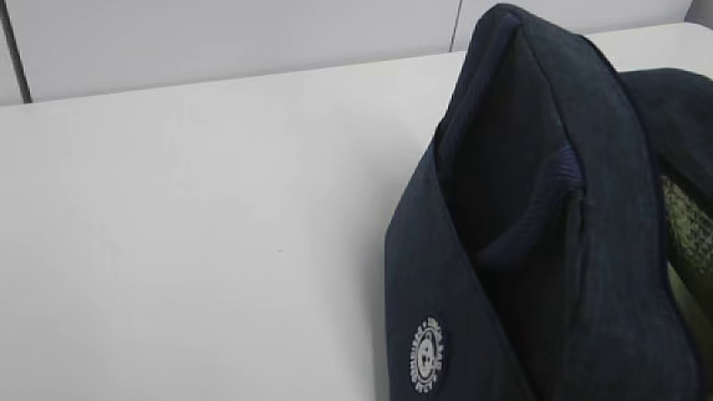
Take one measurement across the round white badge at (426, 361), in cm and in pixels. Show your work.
Real span ≈ 3.3 cm
Opposite edges: (426, 319), (426, 392)
Span in the image = 392 − 319 = 73 px
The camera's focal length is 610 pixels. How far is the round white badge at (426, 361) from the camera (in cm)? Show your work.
Depth = focal length × real span ÷ span in the image = 610 × 3.3 ÷ 73 = 27.6 cm
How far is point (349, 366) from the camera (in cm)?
34.8
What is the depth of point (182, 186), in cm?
42.6
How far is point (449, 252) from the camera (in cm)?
28.1
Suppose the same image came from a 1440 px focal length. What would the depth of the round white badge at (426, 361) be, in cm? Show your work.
Depth = focal length × real span ÷ span in the image = 1440 × 3.3 ÷ 73 = 65.1 cm
